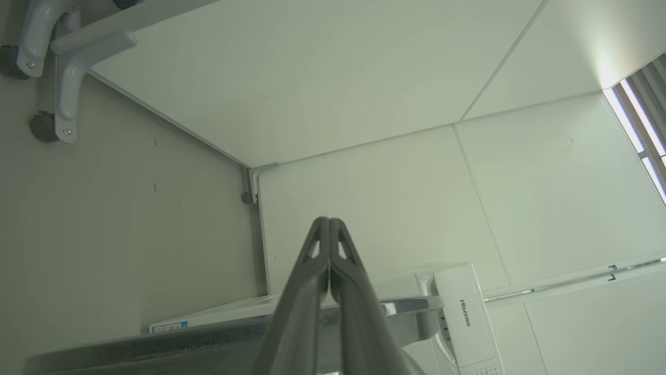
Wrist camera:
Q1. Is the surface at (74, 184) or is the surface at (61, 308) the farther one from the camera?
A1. the surface at (74, 184)

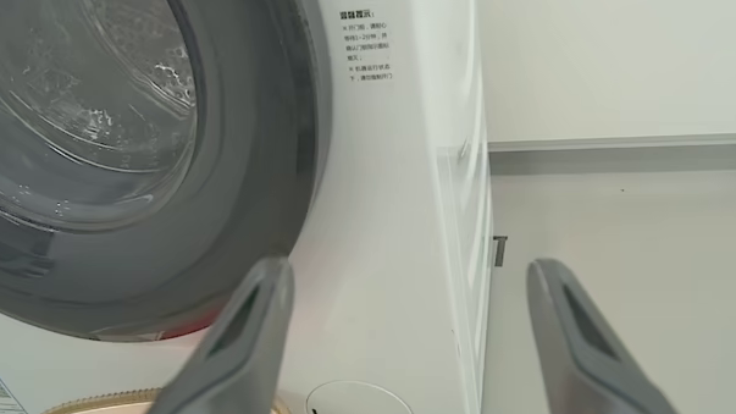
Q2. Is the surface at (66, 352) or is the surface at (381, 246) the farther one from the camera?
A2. the surface at (66, 352)

